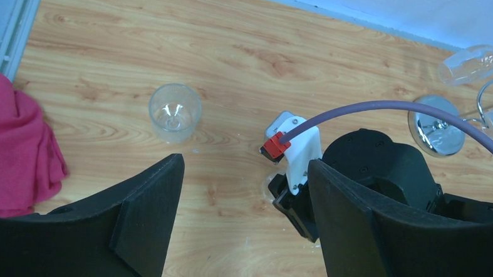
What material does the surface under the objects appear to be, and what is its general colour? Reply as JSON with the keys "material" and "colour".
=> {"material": "wood", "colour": "light brown"}
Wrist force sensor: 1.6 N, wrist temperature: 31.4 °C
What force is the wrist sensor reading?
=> The wrist force sensor reads 1.6 N.
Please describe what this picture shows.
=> A robot gripper with black fingers is seen from above a wooden surface, with clear glasses, a pink cloth and a shiny metal stand around it.
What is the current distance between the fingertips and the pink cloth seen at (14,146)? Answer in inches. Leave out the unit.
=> 14.5
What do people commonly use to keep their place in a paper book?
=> A bookmark
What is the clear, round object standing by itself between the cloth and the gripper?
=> It looks like a clear drinking glass.
